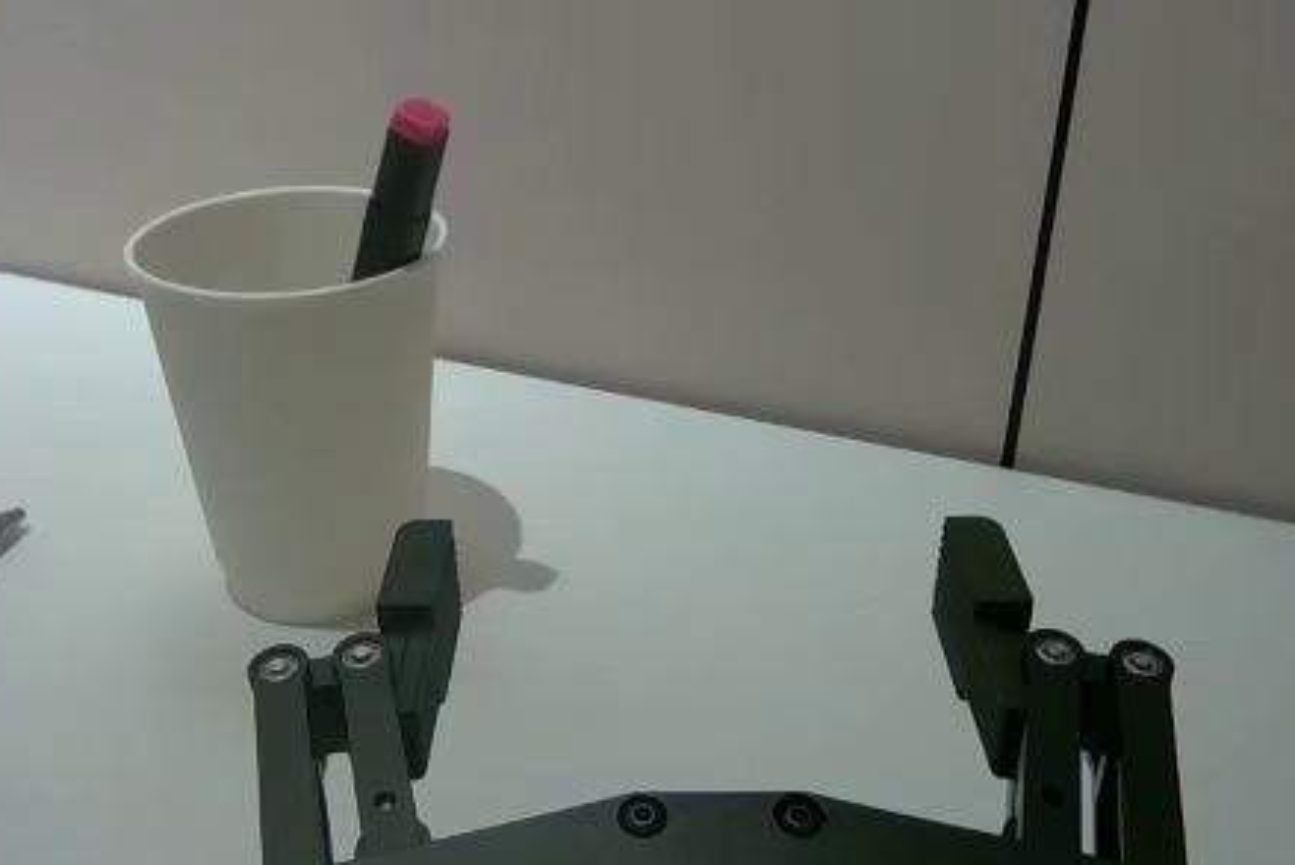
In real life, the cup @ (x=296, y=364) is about 130 mm long.
